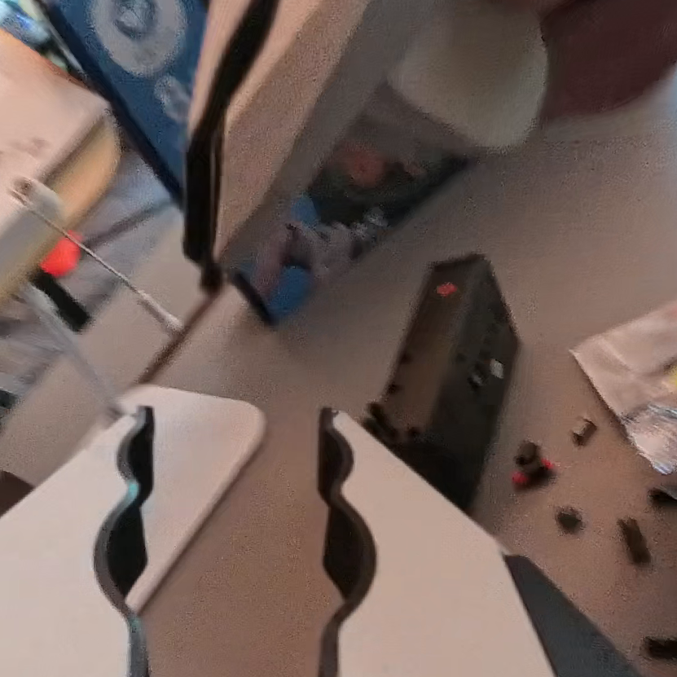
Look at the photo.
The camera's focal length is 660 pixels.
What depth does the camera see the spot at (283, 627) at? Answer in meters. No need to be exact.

approximately 0.27 m

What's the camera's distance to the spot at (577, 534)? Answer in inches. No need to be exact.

approximately 10 in

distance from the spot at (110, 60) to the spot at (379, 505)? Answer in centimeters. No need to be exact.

approximately 32 cm

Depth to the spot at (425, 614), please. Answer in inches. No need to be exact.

approximately 3 in

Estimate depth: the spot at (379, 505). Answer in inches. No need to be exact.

approximately 4 in

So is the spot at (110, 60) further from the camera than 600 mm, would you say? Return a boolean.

false

